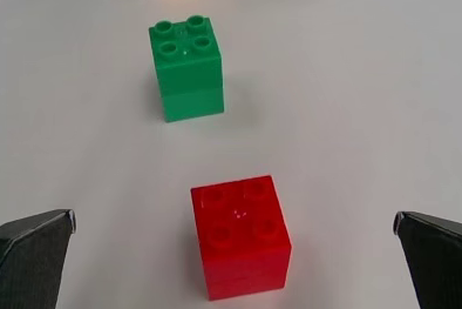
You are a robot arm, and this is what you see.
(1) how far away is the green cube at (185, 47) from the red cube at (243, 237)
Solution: 10 centimeters
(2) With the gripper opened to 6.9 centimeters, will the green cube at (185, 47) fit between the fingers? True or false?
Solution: true
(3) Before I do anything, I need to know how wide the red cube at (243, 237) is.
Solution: 3 centimeters
